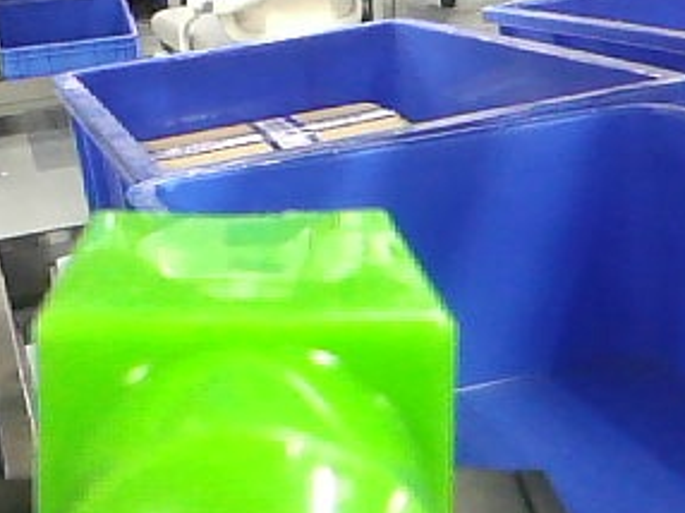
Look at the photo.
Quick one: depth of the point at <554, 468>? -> About 635 mm.
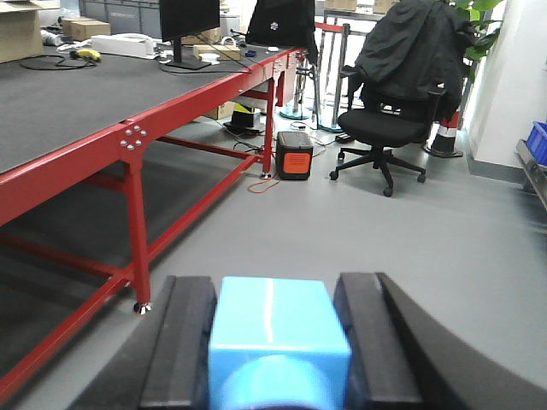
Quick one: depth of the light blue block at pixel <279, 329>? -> About 86 mm.
